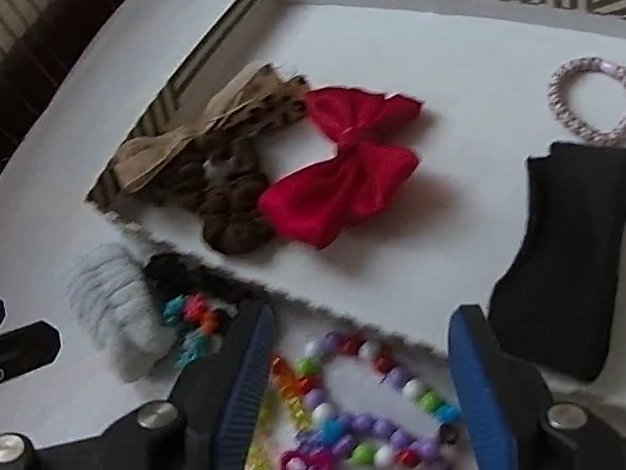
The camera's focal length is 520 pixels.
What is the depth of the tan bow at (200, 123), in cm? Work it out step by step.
Real span ≈ 13.0 cm
Opposite edges: (112, 164), (302, 78)
Span in pixels = sqrt((302 - 112)^2 + (164 - 78)^2) = 209 px
Depth = focal length * real span / span in pixels = 520 * 13.0 / 209 = 32.3 cm
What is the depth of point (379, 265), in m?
0.253
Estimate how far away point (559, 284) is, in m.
0.189
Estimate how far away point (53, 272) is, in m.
0.319
